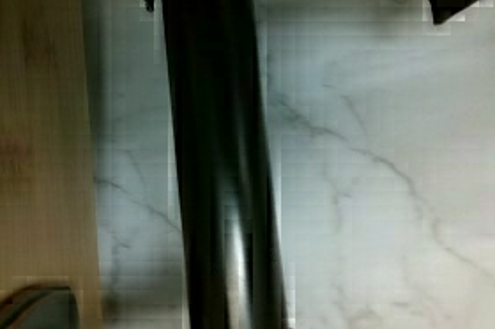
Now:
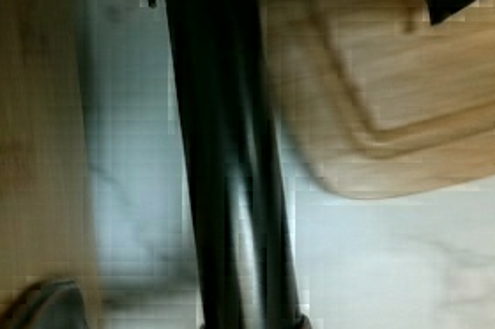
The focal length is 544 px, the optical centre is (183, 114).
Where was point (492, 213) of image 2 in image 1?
out of view
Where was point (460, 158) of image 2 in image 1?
out of view
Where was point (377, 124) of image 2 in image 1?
out of view
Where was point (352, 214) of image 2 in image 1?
out of view
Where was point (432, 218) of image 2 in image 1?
out of view
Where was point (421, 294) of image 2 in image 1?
out of view
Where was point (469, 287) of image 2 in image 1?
out of view
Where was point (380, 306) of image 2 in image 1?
out of view
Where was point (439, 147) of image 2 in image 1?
out of view
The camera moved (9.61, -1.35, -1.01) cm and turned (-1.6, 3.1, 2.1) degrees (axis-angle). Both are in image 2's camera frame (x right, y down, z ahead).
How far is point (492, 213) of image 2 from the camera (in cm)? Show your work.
Same point in image 1: out of view, so can't triangulate
Depth: about 19.8 cm
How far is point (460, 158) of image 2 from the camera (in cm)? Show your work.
Same point in image 1: out of view, so can't triangulate
Depth: about 18.6 cm
